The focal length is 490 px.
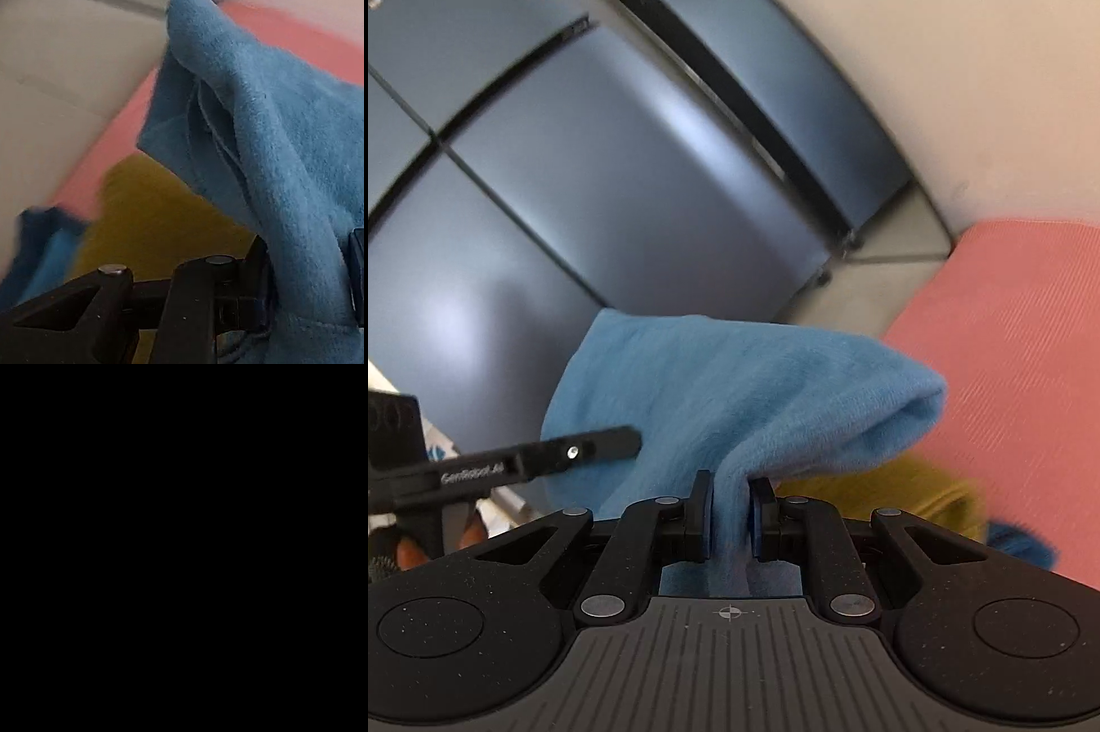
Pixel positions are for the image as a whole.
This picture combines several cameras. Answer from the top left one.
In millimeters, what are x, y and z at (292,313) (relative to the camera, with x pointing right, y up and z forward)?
(25, -32, 114)

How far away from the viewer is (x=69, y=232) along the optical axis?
369 mm

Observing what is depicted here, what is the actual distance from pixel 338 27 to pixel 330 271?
2.261 ft

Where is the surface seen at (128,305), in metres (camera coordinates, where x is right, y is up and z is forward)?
(-0.012, -0.025, 0.098)

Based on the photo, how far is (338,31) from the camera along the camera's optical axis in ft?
2.337

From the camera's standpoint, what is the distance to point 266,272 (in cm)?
11.4

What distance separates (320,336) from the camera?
11.3 centimetres

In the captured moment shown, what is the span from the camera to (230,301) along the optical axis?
0.102 metres

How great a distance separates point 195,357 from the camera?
0.238 ft

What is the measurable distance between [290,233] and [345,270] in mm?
18

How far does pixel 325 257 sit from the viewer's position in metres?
0.113

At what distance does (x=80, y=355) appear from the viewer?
73 mm

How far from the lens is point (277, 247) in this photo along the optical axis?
0.114 meters

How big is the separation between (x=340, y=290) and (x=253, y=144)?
4.2 centimetres

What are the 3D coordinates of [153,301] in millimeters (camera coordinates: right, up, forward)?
(-7, -25, 100)
